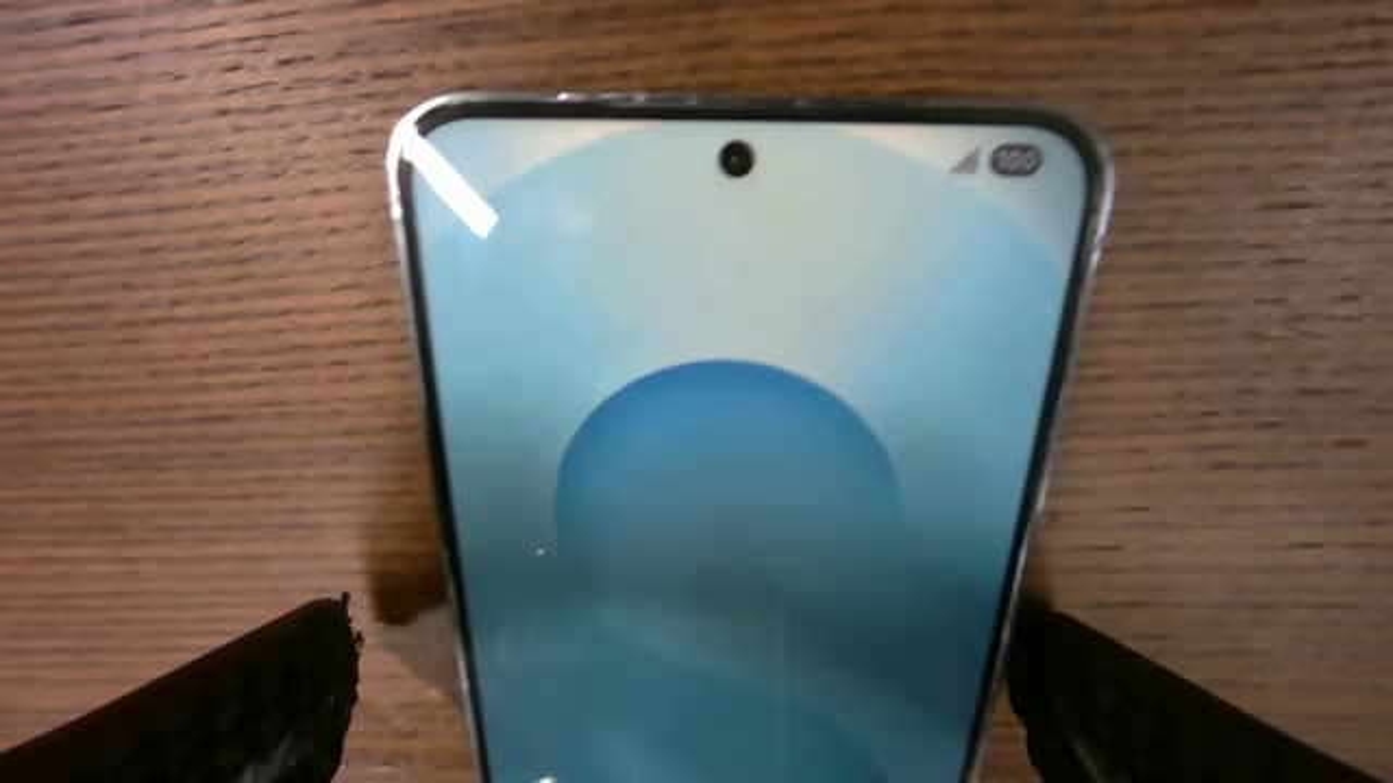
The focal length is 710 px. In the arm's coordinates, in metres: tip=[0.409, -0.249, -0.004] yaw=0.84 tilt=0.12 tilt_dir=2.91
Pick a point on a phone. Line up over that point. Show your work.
Phone: at (747, 290)
Going straight down, the gripper lands at: (691, 632)
Offset right in the image ≈ 0.006 m
Offset up in the image ≈ 0.049 m
Image right, in the arm's axes = (cos(yaw), sin(yaw)) = (cos(0.84), sin(0.84)) = (0.667, 0.745)
Image up, in the arm's axes = (-sin(yaw), cos(yaw)) = (-0.745, 0.667)
Move = offset right × image right + offset up × image up = 0.006 × (0.667, 0.745) + 0.049 × (-0.745, 0.667) = (-0.033, 0.037) m
Goal = tip + move = (0.409, -0.249) + (-0.033, 0.037) = (0.376, -0.212) m
Length of the move = √((-0.033)² + 0.037²) = 0.050 m
Lined up already (within 0.02 m)? 0.050 ≥ 0.02, so no
